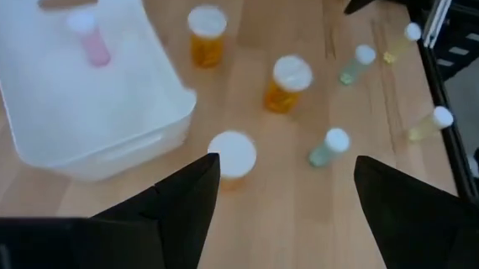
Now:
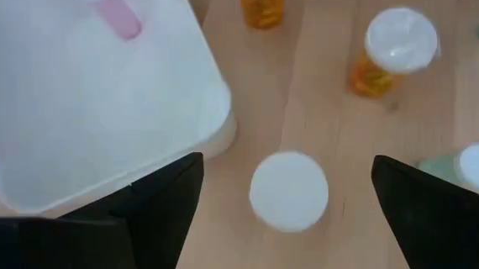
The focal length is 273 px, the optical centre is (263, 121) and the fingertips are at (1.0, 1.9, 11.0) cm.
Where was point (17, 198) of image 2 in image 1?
[33, 156]
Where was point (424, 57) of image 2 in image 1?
[305, 83]
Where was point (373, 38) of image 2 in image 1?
[277, 70]
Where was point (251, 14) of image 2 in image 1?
[197, 57]
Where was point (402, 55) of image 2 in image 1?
[293, 81]
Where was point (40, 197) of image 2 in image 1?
[49, 157]
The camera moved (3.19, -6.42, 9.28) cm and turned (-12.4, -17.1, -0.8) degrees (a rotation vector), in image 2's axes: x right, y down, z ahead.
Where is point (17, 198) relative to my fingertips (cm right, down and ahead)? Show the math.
In image 1: (33, 156)
Lens distortion: small
With the camera's turn undone = (33, 156) rotated by (12.4, 17.1, 0.8) degrees = (147, 93)
Disparity in x = 147 - 17 = 130 px
Pixels from centre = 147 - 263 = -116 px
Depth = (focal length * move right - pixels from centre * move ahead) / disparity = (273 * 3.19 - (-116) * 9.28) / 130 = (870.87 - (-1076.48)) / 130 = 1947.35 / 130 = 15.0 cm
Right of the camera: about -13.7 cm
Down from the camera: about 4.3 cm
Offset = (right, down, depth) - fingertips = (-13.7, 4.3, 15.0) - (1.0, 1.9, 11.0) = (-14.7, 2.4, 4.0) cm
Would closing now pinch that exact spot? no
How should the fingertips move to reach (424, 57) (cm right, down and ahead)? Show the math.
In image 1: (305, 83)
Lens distortion: small
With the camera's turn undone = (305, 83) rotated by (12.4, 17.1, 0.8) degrees = (402, 13)
Disparity in y = 13 - 57 = -44 px
Pixels from centre = 13 - 121 = -108 px
Depth = (focal length * move down - pixels from centre * move ahead) / disparity = (273 * (-6.42) - (-108) * 9.28) / (-44) = (-1752.66 - (-1002.24)) / (-44) = -750.42 / (-44) = 17.1 cm
Right of the camera = (x - centre x) * depth / focal length = (424 - 263) * 17.1 / 273 = 10.1 cm
Down from the camera = (y - centre y) * depth / focal length = (57 - 121) * 17.1 / 273 = -4.0 cm
Offset = (right, down, depth) - fingertips = (10.1, -4.0, 17.1) - (1.0, 1.9, 11.0) = (9.1, -5.9, 6.1) cm
Would closing now pinch that exact spot? no
